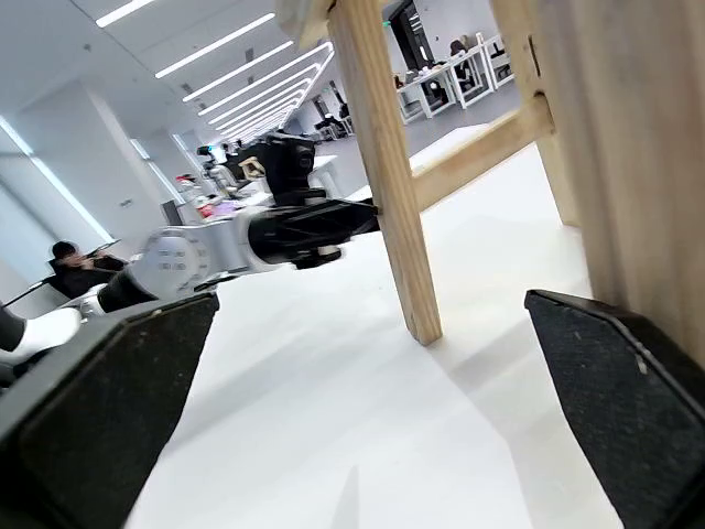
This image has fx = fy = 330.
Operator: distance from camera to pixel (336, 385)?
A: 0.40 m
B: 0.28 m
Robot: B: 0.28 m
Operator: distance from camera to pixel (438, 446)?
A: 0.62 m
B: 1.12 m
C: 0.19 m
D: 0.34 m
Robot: C: 0.19 m
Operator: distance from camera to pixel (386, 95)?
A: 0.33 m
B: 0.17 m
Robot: B: 0.17 m
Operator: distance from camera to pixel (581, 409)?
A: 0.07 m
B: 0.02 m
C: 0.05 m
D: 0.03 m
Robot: A: 0.07 m
